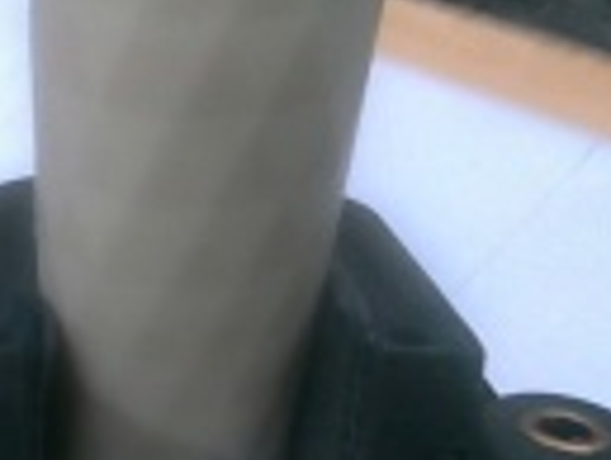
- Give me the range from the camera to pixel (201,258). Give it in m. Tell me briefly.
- I'd estimate 0.076 meters.
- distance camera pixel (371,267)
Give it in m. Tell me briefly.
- Close to 0.090 meters.
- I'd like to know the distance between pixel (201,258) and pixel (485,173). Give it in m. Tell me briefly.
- 0.385 meters or so.
